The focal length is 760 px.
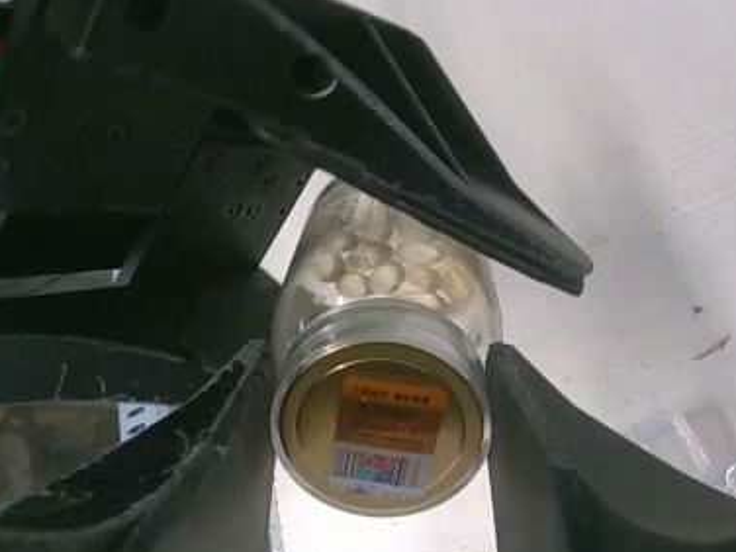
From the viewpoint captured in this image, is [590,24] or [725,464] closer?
[725,464]

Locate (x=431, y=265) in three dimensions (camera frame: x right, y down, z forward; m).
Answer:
(0.013, -0.002, 0.153)

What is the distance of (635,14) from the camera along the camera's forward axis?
342 mm

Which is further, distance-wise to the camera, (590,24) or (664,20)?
(590,24)

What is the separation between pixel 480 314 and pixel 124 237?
0.089 m

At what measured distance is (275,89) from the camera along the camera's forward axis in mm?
141

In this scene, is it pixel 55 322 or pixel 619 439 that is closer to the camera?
pixel 619 439

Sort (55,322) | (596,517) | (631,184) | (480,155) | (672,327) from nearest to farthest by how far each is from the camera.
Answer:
(596,517)
(55,322)
(480,155)
(672,327)
(631,184)

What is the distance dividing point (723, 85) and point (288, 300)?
0.783 ft

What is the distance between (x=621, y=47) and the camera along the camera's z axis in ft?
1.123

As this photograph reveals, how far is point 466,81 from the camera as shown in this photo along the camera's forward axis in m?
0.391

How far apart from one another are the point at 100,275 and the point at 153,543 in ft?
0.437

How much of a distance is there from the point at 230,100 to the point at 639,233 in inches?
8.98

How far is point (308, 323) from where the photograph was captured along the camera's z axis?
5.74 inches

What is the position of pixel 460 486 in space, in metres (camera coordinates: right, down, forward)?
(0.017, 0.039, 0.140)

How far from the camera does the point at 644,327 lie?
30.8cm

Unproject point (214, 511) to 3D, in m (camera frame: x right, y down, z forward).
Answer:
(-0.018, 0.028, 0.091)

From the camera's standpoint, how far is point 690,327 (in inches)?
11.73

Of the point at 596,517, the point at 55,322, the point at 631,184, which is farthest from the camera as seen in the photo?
the point at 631,184

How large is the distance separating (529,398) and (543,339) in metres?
0.228

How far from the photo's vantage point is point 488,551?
1.073 ft

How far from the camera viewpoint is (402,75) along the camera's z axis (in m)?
0.197

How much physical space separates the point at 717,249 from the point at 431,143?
0.579 ft
